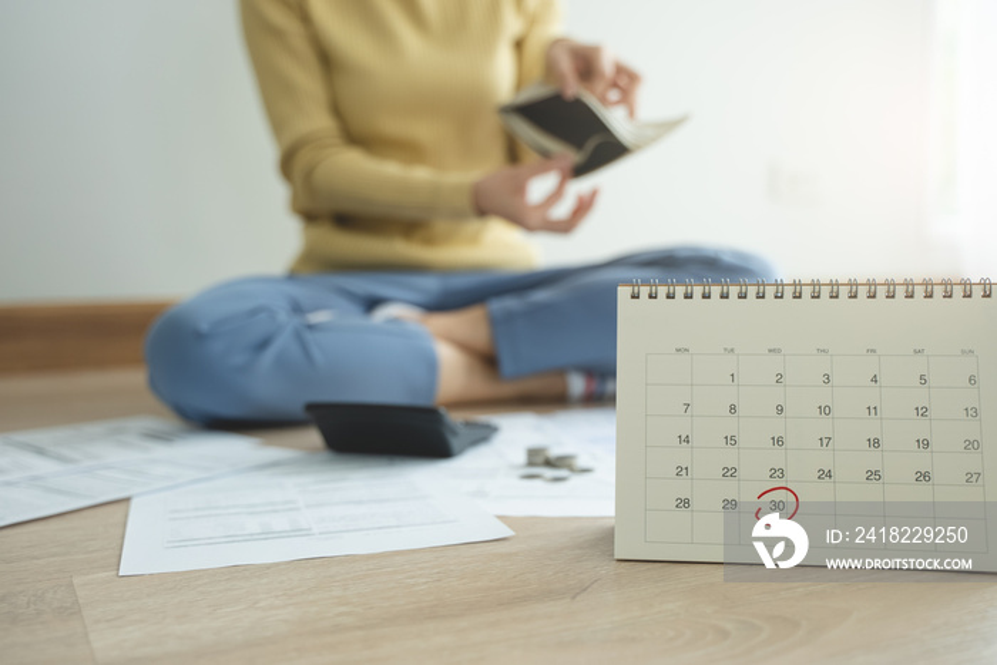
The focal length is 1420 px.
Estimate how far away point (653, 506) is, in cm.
80.5
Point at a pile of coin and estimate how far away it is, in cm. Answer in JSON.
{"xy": [551, 463], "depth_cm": 106.9}
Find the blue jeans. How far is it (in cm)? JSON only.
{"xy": [393, 359], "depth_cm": 132.4}
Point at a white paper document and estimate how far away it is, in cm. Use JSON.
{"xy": [299, 516], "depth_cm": 92.9}
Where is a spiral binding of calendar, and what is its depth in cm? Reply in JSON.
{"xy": [806, 289], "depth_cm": 80.5}
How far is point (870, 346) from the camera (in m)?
0.800
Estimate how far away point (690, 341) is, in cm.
81.0
